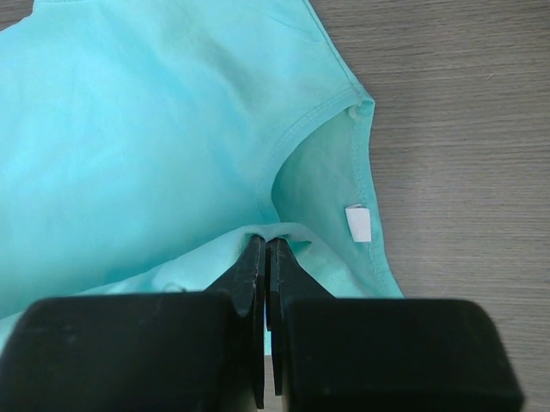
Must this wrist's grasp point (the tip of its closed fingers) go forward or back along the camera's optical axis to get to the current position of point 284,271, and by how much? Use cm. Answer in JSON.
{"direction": "back", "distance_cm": 5.0}

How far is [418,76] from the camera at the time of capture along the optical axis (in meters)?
0.231

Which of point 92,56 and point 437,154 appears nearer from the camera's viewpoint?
point 437,154

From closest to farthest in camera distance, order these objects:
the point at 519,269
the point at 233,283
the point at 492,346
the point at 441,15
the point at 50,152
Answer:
the point at 492,346 < the point at 233,283 < the point at 441,15 < the point at 519,269 < the point at 50,152

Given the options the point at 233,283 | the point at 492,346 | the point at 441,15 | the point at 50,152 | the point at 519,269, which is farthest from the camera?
the point at 50,152

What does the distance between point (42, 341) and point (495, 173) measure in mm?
271

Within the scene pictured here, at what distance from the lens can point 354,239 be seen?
0.258m

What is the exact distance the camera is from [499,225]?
0.241 meters

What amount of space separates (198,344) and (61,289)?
1.165 ft

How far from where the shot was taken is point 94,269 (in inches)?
12.15

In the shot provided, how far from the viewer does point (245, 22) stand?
24.3 cm

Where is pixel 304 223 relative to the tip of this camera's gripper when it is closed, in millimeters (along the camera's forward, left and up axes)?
(114, -25, 4)

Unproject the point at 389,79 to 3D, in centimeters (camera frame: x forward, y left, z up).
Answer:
(23.5, -8.0, 8.9)

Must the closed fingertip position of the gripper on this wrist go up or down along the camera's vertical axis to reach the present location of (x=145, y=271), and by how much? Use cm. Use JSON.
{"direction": "down", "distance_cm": 4.0}

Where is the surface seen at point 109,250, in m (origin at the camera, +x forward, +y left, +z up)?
(0.302, 0.150, -0.040)

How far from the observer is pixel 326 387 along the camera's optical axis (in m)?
0.029

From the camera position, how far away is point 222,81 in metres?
0.255

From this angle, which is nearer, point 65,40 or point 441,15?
point 441,15

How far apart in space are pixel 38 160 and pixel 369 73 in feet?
0.949

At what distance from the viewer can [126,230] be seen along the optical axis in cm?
29.4

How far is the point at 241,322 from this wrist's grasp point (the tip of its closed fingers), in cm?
10.6

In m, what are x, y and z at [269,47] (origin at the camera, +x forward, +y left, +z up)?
(0.244, 0.005, 0.115)

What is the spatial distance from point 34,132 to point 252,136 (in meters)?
0.196

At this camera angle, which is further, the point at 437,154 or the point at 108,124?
the point at 108,124

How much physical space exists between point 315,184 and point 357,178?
31 mm

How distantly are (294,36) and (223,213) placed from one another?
0.470 ft

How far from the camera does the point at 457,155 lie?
236 millimetres
